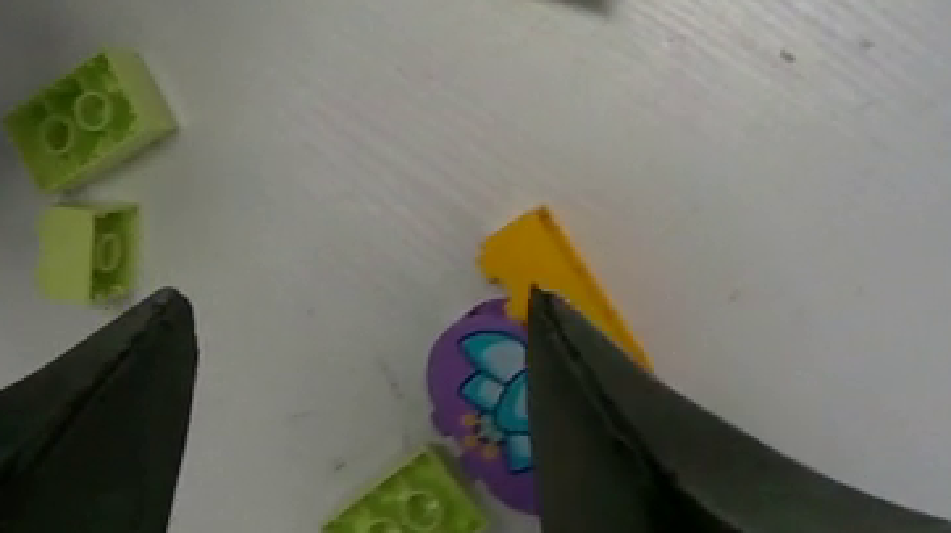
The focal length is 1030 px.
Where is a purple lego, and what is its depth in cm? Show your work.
Position in the image: (474, 368)
Edges: (473, 309), (485, 485)
Size in pixels = sqrt((485 - 473)^2 + (485 - 309)^2) = 176 px
Physical size ≈ 5.3 cm
Depth = focal length * physical size / size in pixels = 1030 * 5.3 / 176 = 31.0 cm
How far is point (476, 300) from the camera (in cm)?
33.5
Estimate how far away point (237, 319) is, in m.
0.36
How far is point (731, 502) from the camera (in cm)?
7.5
